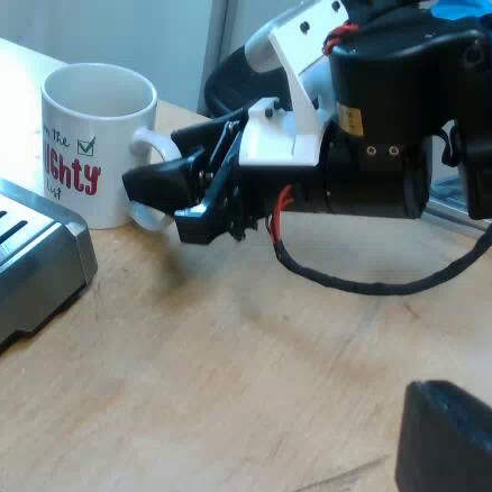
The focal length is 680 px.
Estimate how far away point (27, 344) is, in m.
0.417
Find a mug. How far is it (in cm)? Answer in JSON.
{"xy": [97, 135], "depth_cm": 45.2}
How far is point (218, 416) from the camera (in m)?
0.394
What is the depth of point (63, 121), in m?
0.452
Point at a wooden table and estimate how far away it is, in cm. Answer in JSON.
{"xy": [260, 393], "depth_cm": 41.0}
